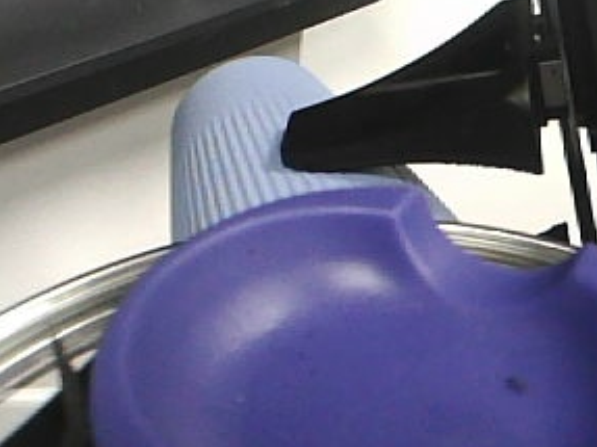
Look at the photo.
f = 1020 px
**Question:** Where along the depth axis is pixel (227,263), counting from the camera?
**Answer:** approximately 10.5 cm

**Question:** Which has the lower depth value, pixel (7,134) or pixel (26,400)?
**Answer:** pixel (26,400)

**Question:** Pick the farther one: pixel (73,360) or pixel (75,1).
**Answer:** pixel (75,1)

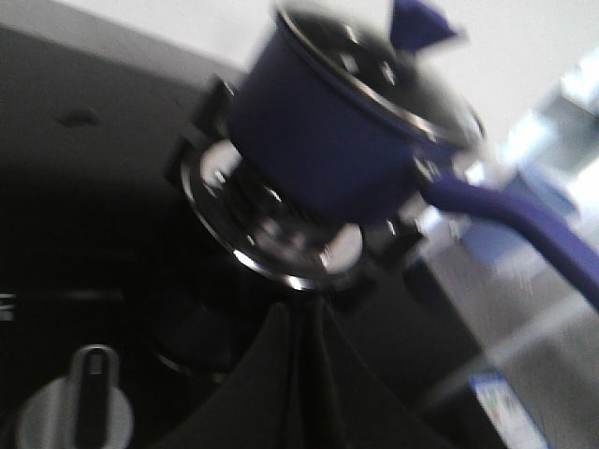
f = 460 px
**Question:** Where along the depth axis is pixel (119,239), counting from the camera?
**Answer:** approximately 29.1 cm

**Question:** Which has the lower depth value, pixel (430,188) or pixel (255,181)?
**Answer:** pixel (430,188)

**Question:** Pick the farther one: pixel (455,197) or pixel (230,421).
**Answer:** pixel (455,197)

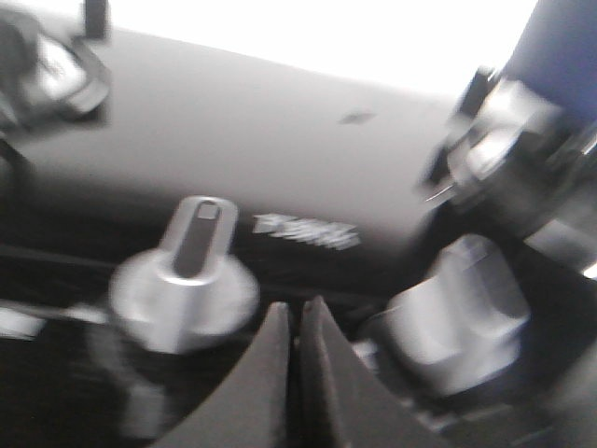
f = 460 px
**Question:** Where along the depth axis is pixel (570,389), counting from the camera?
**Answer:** approximately 19.6 cm

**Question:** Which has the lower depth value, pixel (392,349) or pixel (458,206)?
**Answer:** pixel (392,349)

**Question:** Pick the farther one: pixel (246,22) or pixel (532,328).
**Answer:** pixel (246,22)

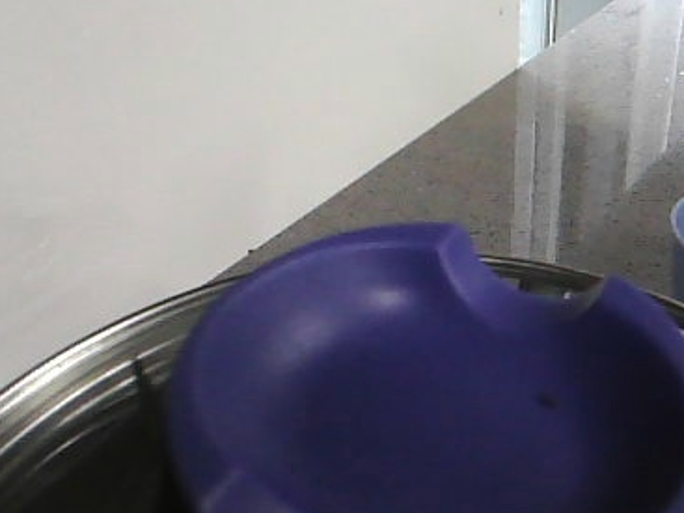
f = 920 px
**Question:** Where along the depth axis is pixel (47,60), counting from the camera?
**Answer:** approximately 45.0 cm

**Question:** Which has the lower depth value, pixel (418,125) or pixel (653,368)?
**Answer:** pixel (653,368)

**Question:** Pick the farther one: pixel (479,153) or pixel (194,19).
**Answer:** pixel (479,153)

